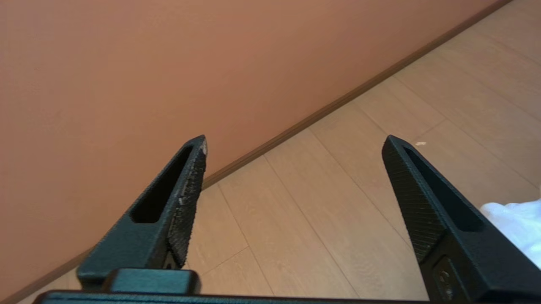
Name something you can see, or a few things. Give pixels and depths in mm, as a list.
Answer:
- floor [321, 203]: 907 mm

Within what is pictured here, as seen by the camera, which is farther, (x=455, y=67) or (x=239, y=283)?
(x=455, y=67)

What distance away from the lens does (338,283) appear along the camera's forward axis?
0.770m

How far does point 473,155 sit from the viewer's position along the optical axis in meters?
0.855

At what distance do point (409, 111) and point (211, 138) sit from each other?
706 millimetres

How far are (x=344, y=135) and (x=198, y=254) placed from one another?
662 mm

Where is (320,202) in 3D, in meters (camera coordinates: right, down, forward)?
(0.164, 0.156, 0.909)

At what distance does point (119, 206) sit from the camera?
0.917 m

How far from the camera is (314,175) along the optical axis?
3.168 feet

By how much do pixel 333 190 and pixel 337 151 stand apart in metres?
0.148

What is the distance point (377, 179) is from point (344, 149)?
155 millimetres

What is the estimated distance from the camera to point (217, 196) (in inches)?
39.97

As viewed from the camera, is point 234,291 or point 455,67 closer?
point 234,291

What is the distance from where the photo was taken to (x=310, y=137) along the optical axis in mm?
1042

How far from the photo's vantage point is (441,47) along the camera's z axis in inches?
42.73

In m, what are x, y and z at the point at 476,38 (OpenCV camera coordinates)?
(0.804, -0.458, 1.063)

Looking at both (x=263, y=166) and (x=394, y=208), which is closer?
(x=394, y=208)

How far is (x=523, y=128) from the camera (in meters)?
0.854
